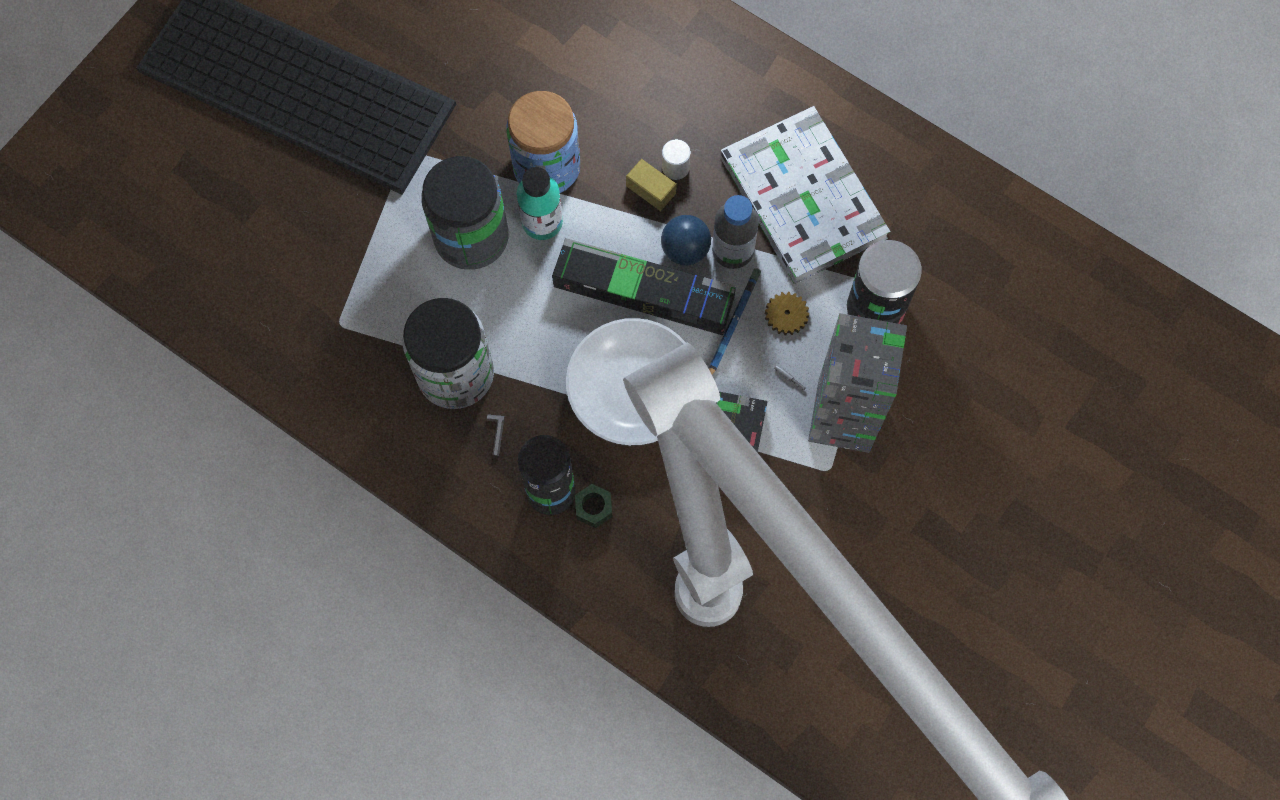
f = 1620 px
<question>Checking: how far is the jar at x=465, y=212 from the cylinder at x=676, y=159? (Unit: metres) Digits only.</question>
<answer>0.26</answer>
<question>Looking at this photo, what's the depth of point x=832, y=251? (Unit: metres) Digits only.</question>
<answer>1.83</answer>
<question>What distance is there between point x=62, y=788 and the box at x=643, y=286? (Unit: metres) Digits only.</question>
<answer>1.24</answer>
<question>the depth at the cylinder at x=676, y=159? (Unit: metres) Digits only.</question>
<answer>1.84</answer>
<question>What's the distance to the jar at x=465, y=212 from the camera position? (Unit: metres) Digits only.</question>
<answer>1.73</answer>
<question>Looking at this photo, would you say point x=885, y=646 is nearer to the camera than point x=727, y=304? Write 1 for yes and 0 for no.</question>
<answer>1</answer>
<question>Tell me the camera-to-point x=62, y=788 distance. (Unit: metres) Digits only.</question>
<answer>2.37</answer>
